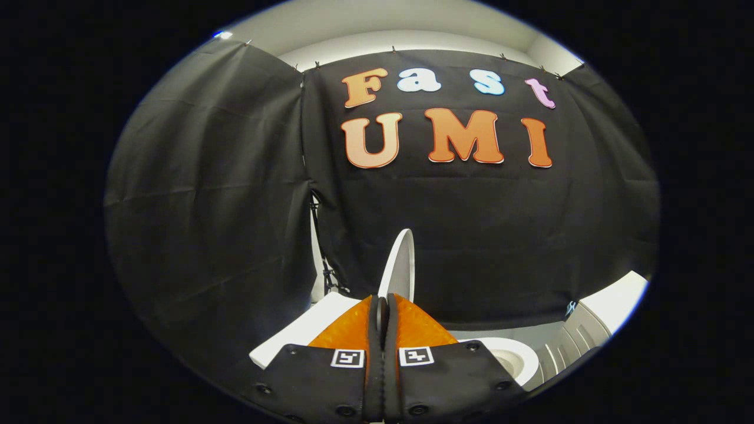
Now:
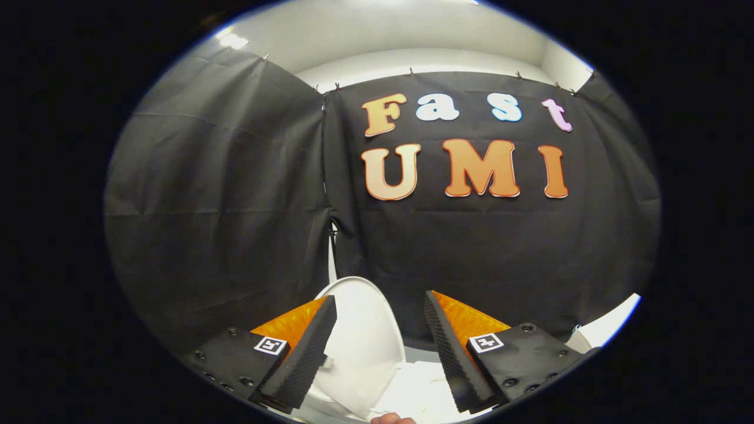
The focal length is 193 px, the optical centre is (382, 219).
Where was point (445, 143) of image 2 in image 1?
[427, 112]
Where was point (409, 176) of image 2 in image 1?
[390, 144]
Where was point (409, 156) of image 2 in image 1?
[390, 124]
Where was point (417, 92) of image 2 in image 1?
[398, 66]
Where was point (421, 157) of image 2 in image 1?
[403, 125]
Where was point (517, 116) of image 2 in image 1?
[500, 91]
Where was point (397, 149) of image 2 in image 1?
[378, 118]
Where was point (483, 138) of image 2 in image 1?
[465, 108]
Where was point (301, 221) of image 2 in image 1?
[280, 195]
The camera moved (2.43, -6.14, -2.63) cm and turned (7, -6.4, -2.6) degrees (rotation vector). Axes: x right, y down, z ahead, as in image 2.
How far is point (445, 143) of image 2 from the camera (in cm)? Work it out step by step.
Match in image 1: (427, 112)
Lens distortion: too large to triangulate
Depth ≈ 91.1 cm
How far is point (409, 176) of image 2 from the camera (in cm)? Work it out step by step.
Match in image 1: (390, 144)
Lens distortion: too large to triangulate
Depth ≈ 100.9 cm
